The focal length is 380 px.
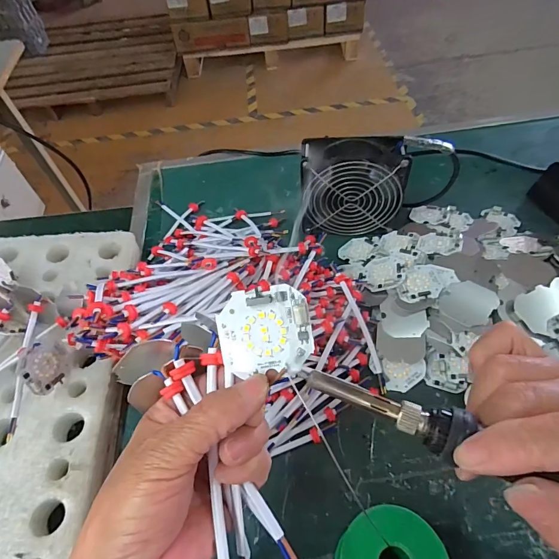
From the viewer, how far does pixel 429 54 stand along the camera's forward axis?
2218 millimetres

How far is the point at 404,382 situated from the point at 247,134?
1655 mm

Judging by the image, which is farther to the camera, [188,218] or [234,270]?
[188,218]

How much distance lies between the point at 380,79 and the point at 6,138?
1.99 meters

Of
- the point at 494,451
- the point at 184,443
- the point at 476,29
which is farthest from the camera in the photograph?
the point at 476,29

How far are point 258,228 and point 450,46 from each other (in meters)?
2.31

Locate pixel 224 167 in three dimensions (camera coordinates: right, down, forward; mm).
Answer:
(-87, -176, 606)

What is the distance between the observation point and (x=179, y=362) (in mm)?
212

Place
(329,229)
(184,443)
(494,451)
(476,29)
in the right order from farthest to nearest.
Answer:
(476,29) > (329,229) > (184,443) > (494,451)

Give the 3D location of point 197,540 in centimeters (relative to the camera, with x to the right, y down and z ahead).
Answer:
(-3.9, 12.5, 18.3)

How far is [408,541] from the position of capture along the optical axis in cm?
25.1

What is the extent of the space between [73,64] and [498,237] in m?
2.57

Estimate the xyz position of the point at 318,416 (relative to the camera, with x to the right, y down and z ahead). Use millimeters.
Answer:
(36, 129, 363)

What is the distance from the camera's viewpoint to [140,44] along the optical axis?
223.8cm

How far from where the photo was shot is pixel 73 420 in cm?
35.6

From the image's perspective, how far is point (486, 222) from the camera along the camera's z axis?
48.1 centimetres

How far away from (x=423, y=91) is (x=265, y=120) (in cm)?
84.1

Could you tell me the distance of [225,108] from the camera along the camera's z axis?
205.4 cm

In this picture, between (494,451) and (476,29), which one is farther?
(476,29)

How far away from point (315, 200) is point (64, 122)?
215.4cm

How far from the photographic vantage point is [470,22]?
2.10 metres

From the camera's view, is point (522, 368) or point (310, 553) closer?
point (522, 368)

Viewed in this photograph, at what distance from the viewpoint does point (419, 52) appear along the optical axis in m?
2.24
